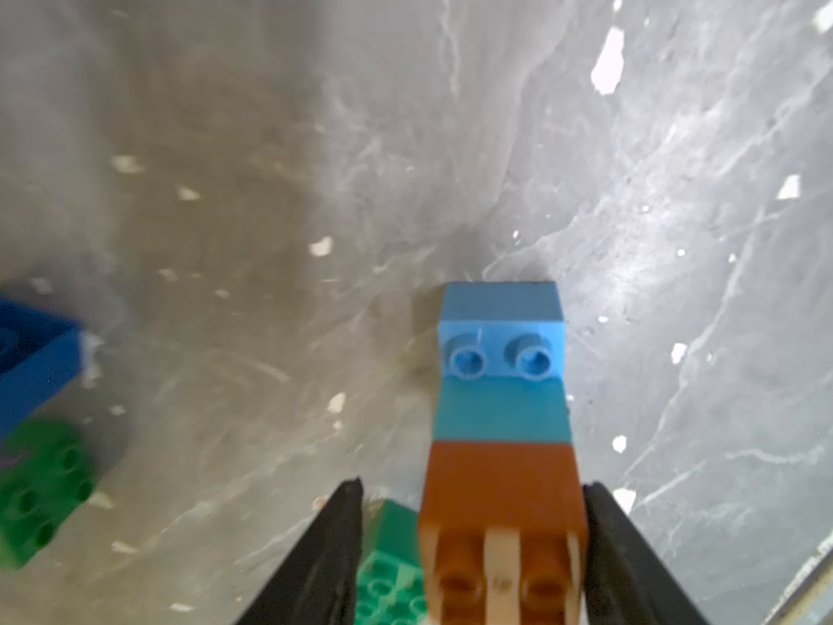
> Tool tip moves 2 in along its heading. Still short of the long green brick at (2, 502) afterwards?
No
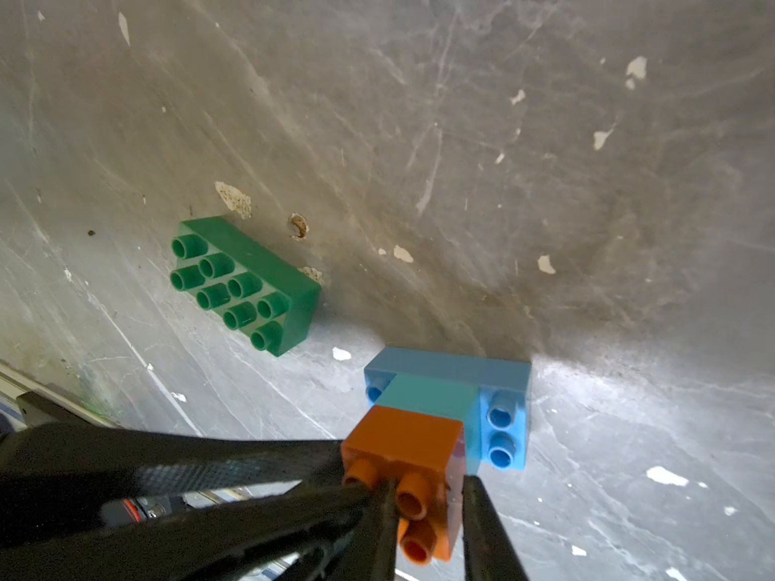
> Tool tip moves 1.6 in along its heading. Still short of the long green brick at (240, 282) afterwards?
Yes
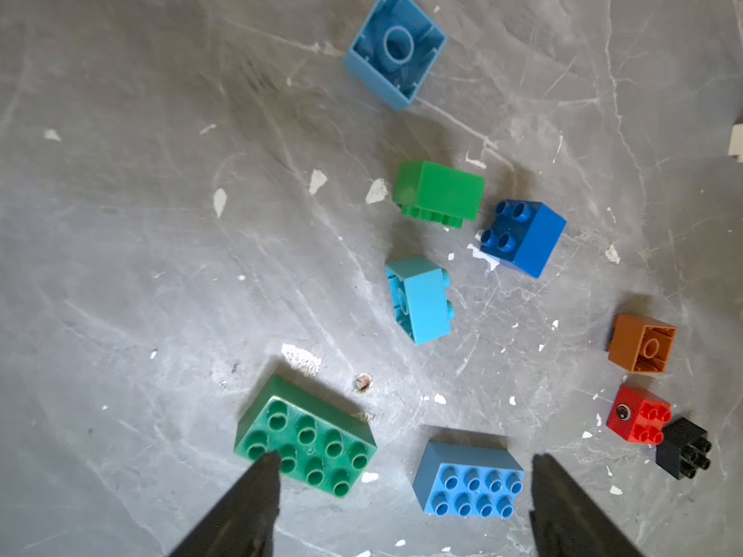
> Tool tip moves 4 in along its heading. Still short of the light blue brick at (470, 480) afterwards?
No
